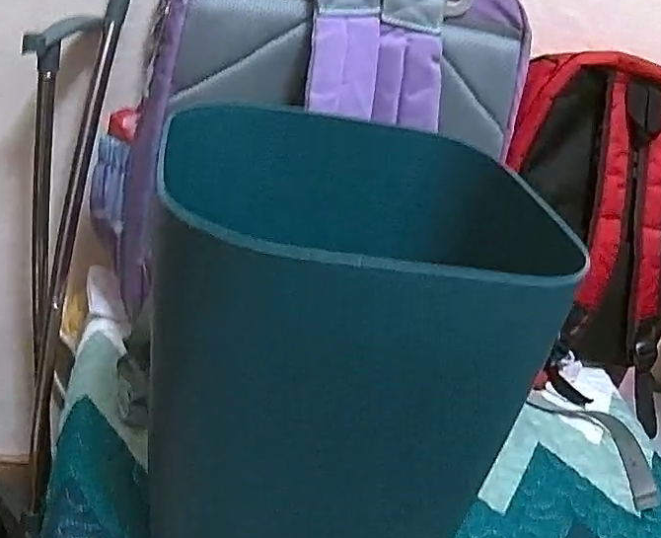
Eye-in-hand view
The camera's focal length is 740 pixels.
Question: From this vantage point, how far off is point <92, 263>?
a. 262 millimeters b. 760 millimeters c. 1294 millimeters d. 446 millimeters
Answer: b

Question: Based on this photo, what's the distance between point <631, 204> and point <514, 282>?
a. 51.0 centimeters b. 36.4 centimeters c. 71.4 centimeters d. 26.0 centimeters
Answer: a

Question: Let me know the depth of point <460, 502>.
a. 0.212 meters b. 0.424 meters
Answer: b

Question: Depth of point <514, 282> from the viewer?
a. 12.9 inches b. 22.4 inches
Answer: a

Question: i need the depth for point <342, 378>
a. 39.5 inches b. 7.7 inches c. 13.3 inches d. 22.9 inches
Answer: c

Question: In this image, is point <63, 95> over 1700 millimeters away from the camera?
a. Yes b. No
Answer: b

